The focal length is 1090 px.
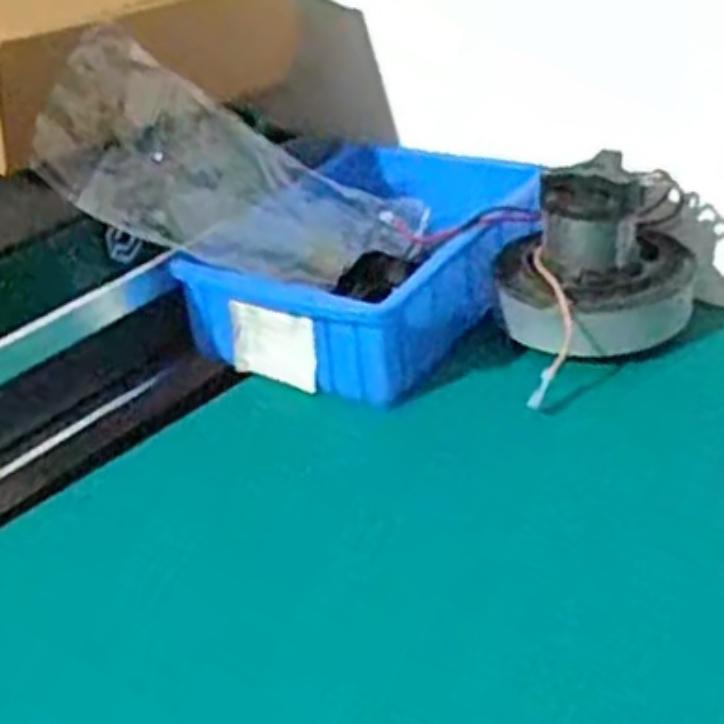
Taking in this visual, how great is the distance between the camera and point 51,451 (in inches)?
27.04

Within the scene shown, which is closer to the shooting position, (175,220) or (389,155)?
(175,220)

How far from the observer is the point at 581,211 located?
0.692m

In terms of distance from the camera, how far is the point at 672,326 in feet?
2.318

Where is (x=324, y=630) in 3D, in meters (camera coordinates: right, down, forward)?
(-0.024, 0.171, 0.685)

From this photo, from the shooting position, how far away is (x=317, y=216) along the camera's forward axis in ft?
2.667

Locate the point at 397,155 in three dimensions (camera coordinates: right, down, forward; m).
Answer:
(0.028, -0.162, 0.865)

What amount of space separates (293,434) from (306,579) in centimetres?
9.3

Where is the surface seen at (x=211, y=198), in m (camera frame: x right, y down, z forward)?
(-0.102, -0.111, 0.742)

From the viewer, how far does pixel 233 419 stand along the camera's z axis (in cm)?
68.0

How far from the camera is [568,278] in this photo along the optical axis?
2.307ft

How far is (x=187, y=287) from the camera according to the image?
2.316 ft

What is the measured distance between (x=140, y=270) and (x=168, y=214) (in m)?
0.042

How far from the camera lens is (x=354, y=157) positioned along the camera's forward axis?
0.835 metres

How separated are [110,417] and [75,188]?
14.9 centimetres

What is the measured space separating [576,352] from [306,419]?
17.6cm

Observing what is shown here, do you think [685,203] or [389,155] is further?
[389,155]

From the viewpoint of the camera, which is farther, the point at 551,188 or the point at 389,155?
the point at 389,155

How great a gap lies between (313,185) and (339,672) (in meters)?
0.350

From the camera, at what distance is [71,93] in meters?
0.678

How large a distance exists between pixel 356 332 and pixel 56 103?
0.233 metres
